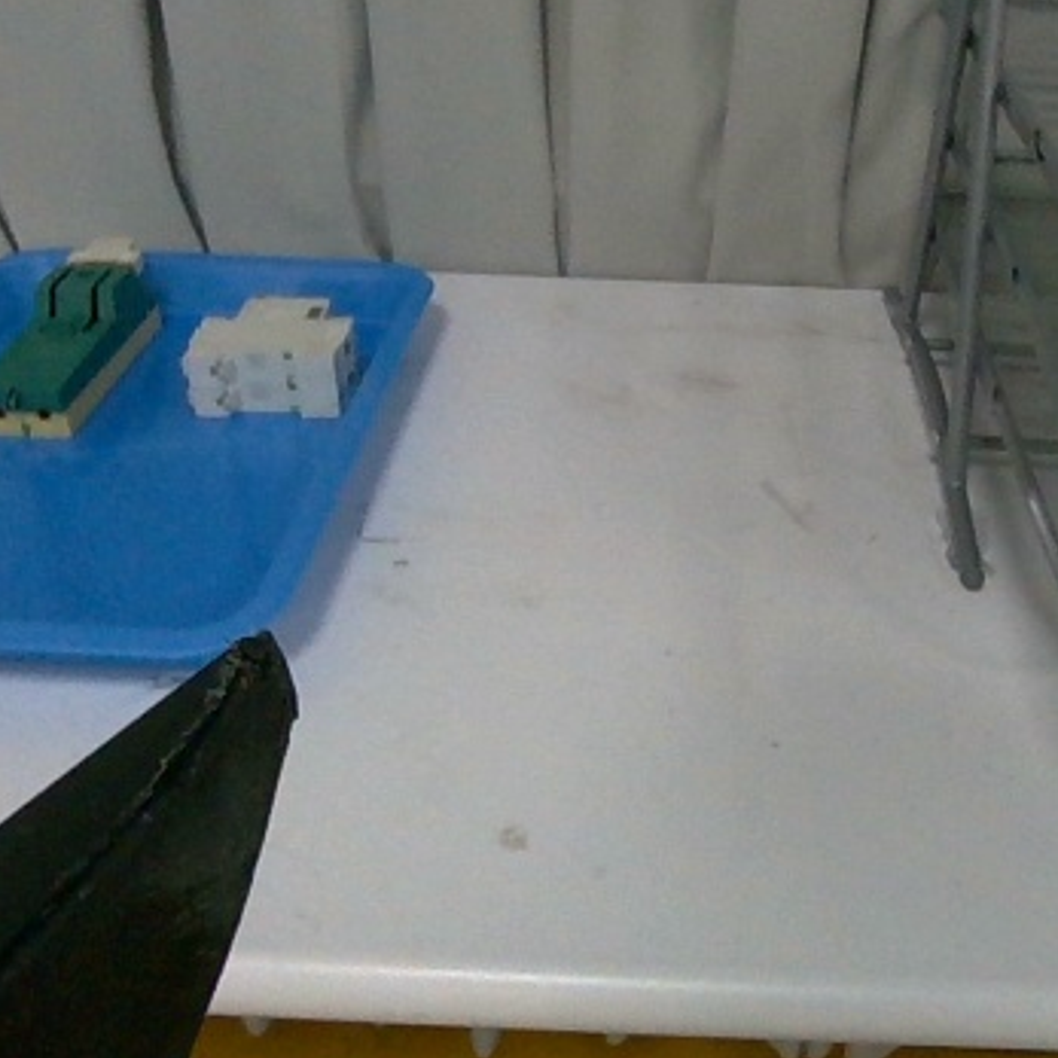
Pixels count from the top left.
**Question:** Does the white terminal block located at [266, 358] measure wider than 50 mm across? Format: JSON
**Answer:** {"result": true}

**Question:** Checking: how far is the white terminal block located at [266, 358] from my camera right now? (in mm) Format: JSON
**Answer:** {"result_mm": 603}

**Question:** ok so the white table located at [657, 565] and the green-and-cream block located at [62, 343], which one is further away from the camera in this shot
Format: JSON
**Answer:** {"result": "green-and-cream block"}

